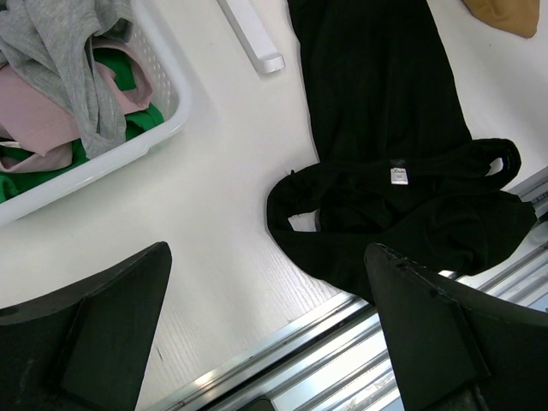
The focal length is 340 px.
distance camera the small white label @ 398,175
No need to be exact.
15 in

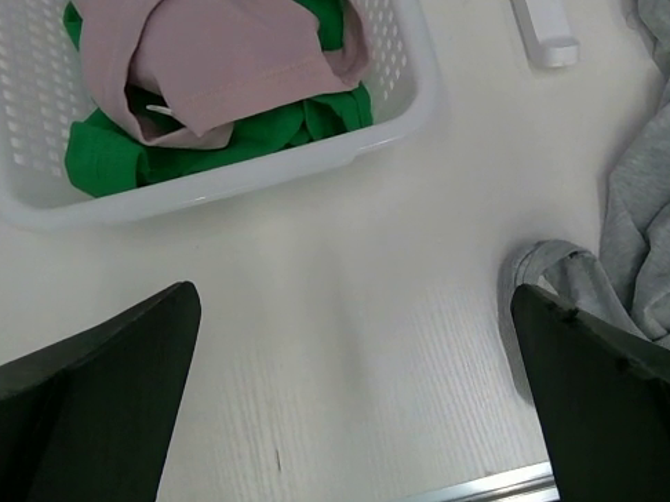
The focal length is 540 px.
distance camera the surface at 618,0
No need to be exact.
16 in

